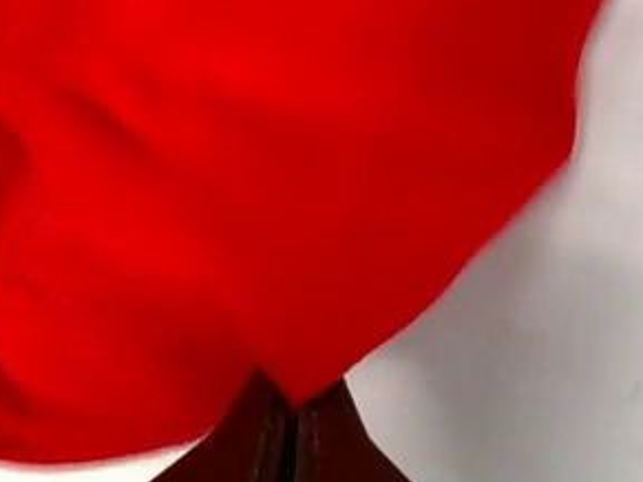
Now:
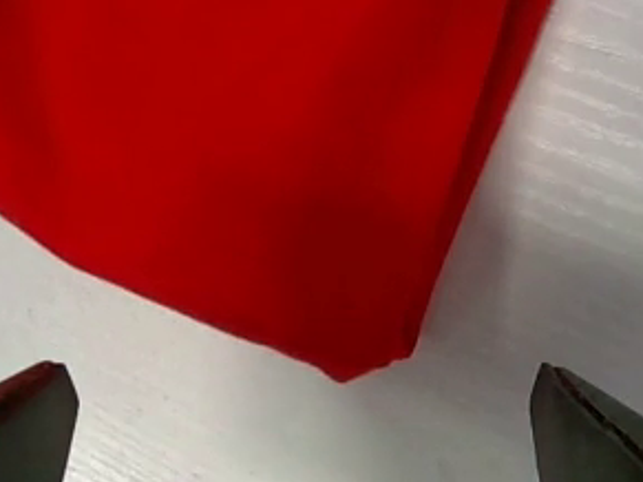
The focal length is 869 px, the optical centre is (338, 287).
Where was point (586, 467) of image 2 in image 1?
on the gripper
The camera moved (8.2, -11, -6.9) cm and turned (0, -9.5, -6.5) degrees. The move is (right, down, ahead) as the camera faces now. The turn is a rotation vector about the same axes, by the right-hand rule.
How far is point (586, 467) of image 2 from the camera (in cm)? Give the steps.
In image 1: it moves with the camera, so can't triangulate
Depth ≈ 11.8 cm
